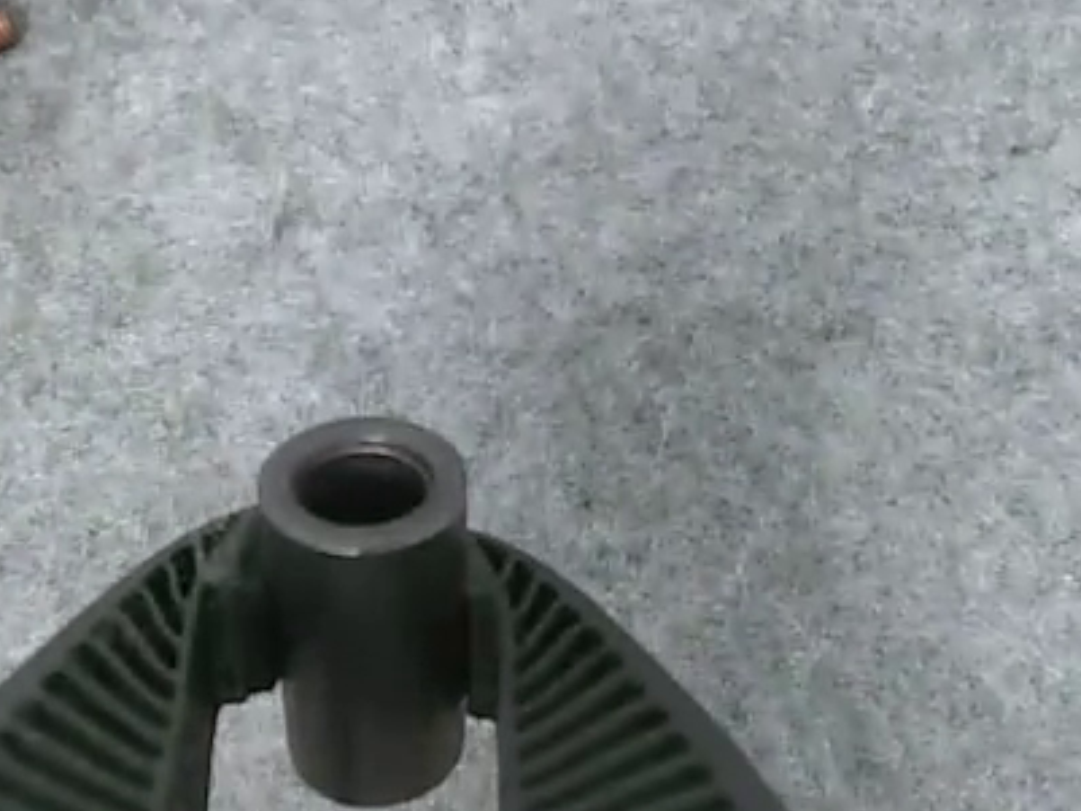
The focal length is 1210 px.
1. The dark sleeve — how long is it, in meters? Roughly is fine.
0.04
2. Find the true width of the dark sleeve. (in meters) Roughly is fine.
0.02
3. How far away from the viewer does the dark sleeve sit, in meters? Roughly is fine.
0.12
